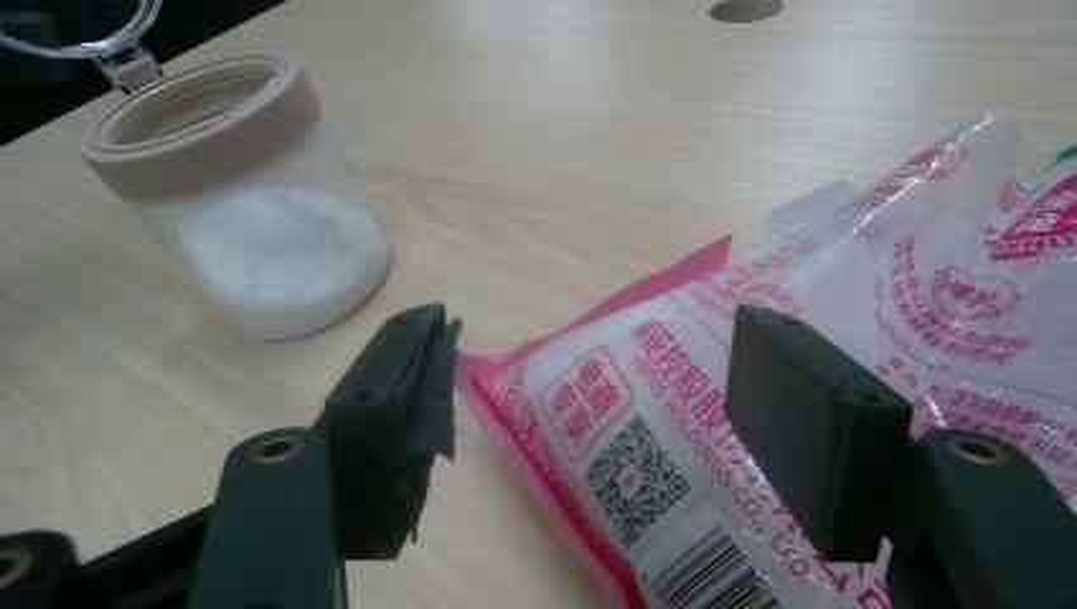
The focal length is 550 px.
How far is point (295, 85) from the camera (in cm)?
19.4
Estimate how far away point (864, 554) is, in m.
0.069
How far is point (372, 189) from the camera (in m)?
0.312
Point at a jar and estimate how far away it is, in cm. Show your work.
Pixel: (240, 216)
Edges: (136, 209), (296, 61)
Apparent size = √((296 - 136)² + (209 - 61)²) = 218 px
Actual size ≈ 7.6 cm
Depth = focal length × actual size / apparent size = 550 × 7.6 / 218 = 19.2 cm
